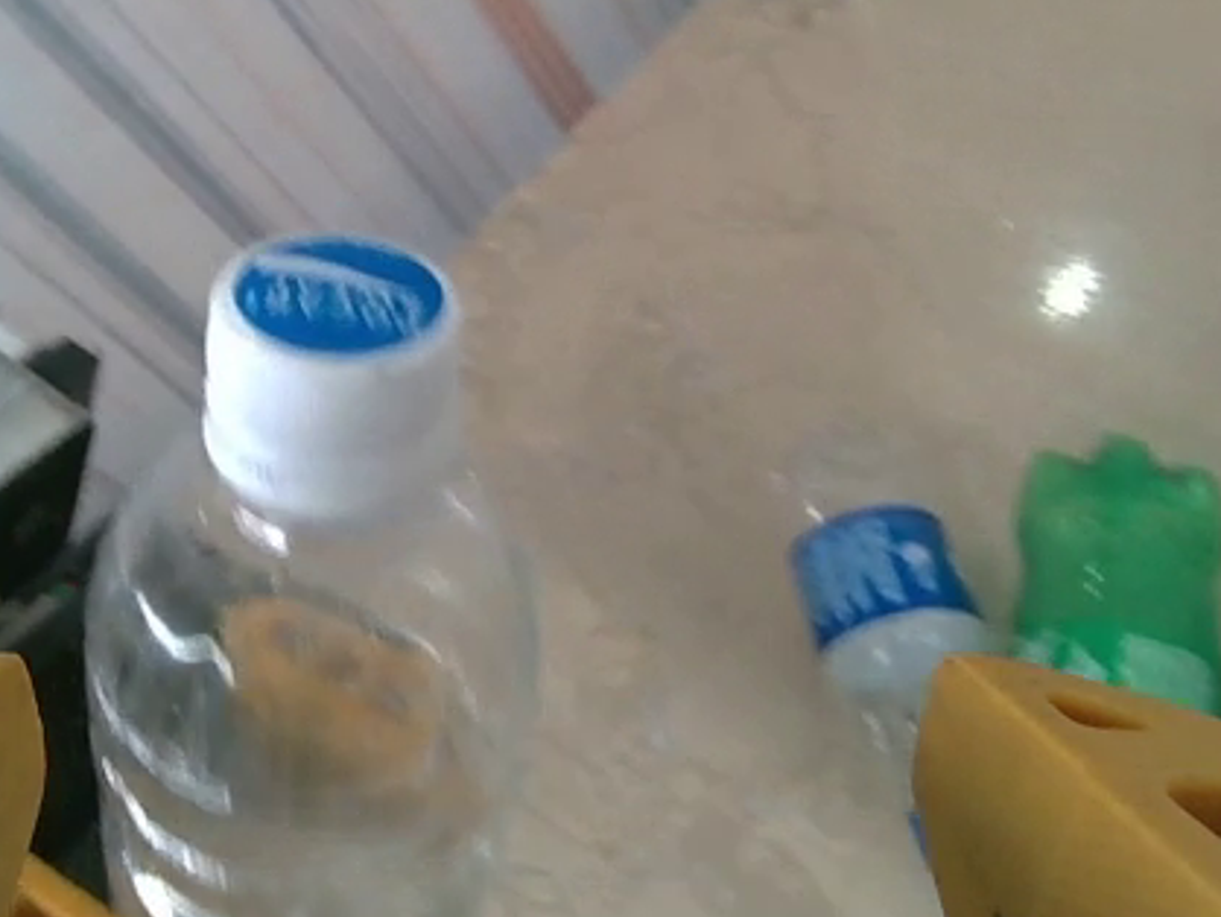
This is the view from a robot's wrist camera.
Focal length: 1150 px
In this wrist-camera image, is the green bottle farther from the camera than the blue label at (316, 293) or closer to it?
farther

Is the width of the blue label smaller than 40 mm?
yes

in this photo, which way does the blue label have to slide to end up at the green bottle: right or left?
right

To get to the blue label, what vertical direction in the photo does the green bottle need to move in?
up

